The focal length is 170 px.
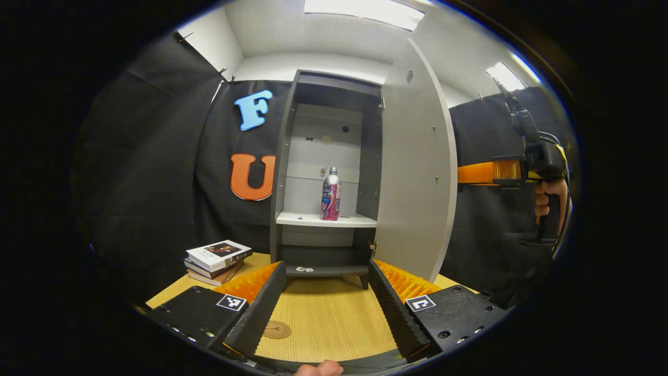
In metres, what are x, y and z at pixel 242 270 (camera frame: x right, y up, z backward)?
(-0.405, -0.417, -0.593)

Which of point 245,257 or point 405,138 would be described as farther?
point 245,257

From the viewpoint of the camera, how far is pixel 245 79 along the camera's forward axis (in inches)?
37.44

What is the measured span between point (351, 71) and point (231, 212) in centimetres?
158.6

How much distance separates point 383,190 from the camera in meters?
0.51

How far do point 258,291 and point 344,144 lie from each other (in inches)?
30.40

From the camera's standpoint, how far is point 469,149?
898mm

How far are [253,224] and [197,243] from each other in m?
0.43

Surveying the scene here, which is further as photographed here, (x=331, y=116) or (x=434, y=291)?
(x=331, y=116)

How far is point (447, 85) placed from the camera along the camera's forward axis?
91.6 centimetres

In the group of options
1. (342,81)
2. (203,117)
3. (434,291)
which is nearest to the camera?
(434,291)

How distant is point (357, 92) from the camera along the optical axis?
0.54 metres

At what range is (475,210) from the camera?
2.939 feet

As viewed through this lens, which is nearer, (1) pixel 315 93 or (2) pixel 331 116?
(1) pixel 315 93

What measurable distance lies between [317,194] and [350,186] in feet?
0.53

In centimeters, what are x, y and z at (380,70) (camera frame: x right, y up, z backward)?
(46.7, 131.9, -119.1)

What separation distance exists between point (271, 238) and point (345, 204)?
16.22 inches

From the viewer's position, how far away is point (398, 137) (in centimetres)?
43.3

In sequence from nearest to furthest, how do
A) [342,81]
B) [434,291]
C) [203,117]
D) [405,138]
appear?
[434,291], [405,138], [342,81], [203,117]

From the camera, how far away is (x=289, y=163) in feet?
2.39

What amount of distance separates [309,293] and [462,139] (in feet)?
4.65

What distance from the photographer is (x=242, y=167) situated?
0.85m

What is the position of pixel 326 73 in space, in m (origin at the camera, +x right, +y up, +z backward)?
(-0.023, 0.495, -0.492)
